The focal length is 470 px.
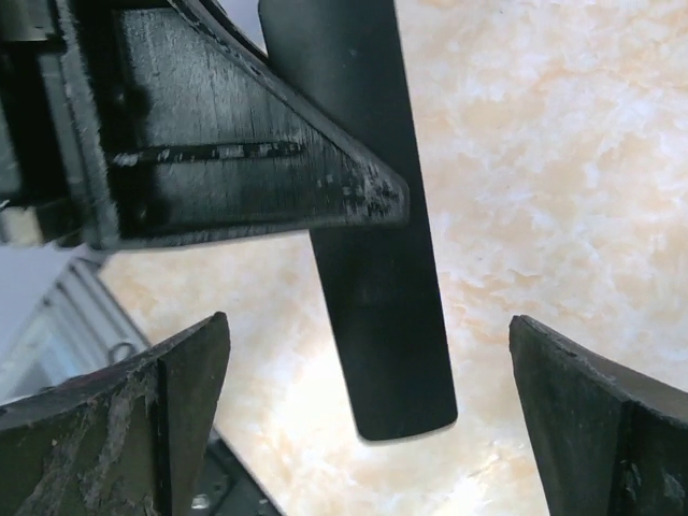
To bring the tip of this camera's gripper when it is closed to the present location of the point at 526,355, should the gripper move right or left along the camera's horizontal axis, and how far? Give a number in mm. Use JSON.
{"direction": "right", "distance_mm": 44}

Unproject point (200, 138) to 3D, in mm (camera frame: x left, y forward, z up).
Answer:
(38, 127, 32)

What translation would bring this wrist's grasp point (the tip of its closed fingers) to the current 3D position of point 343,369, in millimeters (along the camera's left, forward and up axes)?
(8, 10, -16)

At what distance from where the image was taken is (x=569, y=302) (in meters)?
0.370

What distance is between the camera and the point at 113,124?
0.119 metres

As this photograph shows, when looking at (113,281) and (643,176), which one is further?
(113,281)

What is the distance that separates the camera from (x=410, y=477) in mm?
389

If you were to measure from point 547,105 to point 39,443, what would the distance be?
462mm

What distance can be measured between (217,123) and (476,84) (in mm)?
408

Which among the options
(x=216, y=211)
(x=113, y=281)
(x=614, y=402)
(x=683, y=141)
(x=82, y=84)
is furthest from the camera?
(x=113, y=281)

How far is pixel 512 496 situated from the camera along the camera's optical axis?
350 mm

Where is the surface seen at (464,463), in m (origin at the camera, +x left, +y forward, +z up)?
(-0.100, 0.372, -0.169)

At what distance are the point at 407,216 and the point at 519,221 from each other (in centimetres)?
30.1

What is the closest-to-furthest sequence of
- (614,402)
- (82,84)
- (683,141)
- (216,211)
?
(614,402) → (82,84) → (216,211) → (683,141)

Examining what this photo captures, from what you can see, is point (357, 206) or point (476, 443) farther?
point (476, 443)

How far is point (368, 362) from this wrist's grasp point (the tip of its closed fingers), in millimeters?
17

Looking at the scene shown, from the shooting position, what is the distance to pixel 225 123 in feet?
0.414

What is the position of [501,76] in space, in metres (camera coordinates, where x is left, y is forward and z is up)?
(-0.160, 0.458, 0.183)

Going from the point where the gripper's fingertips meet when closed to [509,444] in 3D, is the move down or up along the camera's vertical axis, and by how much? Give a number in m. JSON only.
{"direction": "down", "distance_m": 0.128}

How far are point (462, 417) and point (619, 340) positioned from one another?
140 millimetres

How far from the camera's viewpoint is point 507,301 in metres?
0.393

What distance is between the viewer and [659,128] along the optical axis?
0.375 meters

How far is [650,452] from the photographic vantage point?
0.226 ft

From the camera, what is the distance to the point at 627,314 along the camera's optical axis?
348 mm

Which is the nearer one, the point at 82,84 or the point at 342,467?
the point at 82,84

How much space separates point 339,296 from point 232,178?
49mm

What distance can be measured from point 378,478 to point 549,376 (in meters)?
0.334
